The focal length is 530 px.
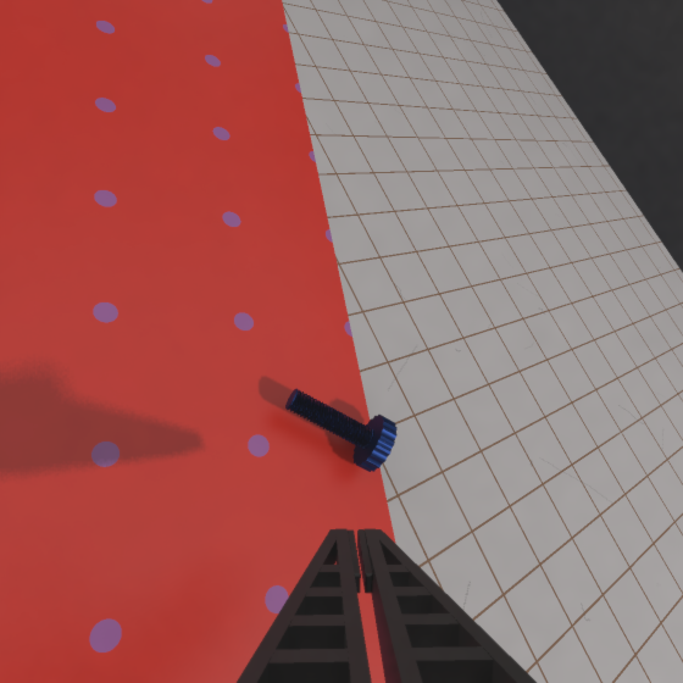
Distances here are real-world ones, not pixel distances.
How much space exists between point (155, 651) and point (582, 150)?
0.417 metres

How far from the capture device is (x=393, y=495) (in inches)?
7.38

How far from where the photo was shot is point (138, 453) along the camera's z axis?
15.3cm

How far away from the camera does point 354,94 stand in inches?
11.33

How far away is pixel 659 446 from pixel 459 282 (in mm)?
139

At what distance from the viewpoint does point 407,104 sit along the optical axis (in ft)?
1.016

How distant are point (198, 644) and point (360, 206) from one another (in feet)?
0.613

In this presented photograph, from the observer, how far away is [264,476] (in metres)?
0.168

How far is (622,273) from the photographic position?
342mm

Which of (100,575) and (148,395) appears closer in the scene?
(100,575)

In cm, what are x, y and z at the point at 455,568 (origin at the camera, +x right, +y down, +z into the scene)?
(4.0, 8.1, 18.6)

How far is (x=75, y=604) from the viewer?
0.428 feet

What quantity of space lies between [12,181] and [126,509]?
0.371 feet

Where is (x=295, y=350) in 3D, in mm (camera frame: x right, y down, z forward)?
(-17, 3, 195)

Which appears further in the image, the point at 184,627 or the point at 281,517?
the point at 281,517

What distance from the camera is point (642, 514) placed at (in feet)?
0.808

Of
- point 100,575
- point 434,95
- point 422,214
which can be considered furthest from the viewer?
point 434,95

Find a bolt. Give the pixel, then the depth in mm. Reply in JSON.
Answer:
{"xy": [366, 438], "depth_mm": 177}
